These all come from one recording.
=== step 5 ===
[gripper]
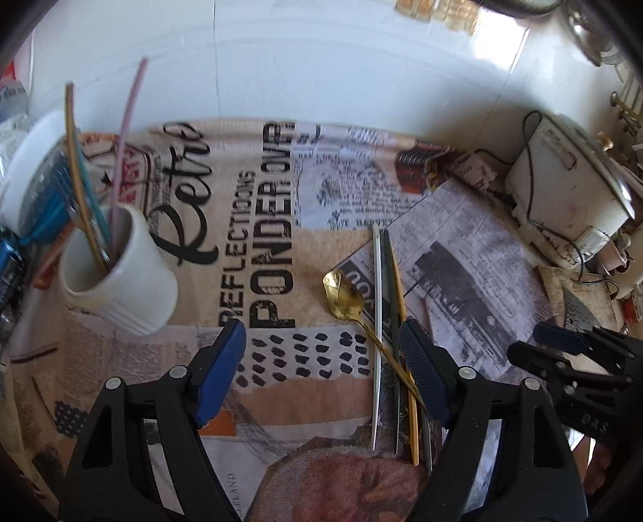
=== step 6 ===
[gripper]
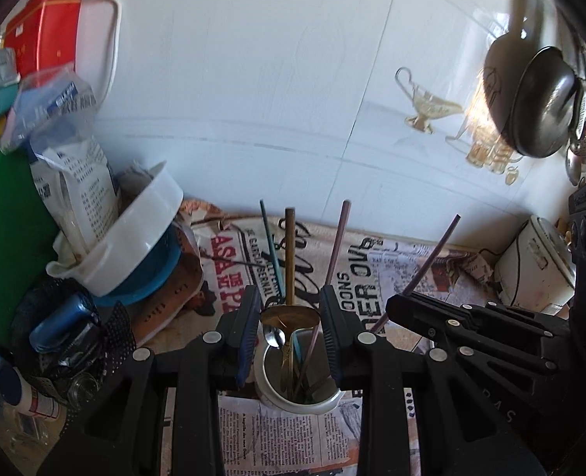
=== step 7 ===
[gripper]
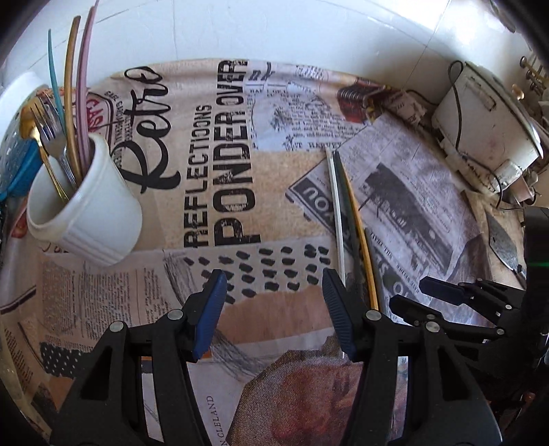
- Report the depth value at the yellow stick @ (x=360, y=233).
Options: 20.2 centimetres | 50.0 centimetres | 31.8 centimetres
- 20.2 centimetres
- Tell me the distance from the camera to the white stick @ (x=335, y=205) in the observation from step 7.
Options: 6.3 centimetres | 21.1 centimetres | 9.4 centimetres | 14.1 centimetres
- 21.1 centimetres
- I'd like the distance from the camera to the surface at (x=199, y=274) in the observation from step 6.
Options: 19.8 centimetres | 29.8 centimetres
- 29.8 centimetres
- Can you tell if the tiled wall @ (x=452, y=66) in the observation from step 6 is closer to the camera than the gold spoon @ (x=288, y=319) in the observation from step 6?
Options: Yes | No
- No
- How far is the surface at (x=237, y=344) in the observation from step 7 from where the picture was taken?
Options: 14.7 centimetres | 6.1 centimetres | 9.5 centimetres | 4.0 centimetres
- 14.7 centimetres
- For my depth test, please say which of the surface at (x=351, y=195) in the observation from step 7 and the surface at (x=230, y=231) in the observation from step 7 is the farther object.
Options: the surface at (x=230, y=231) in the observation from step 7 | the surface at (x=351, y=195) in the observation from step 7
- the surface at (x=351, y=195) in the observation from step 7
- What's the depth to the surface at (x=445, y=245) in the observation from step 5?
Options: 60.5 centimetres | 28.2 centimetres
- 28.2 centimetres
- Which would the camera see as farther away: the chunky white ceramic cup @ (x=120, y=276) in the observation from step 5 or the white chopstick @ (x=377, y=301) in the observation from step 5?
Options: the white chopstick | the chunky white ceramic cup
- the white chopstick
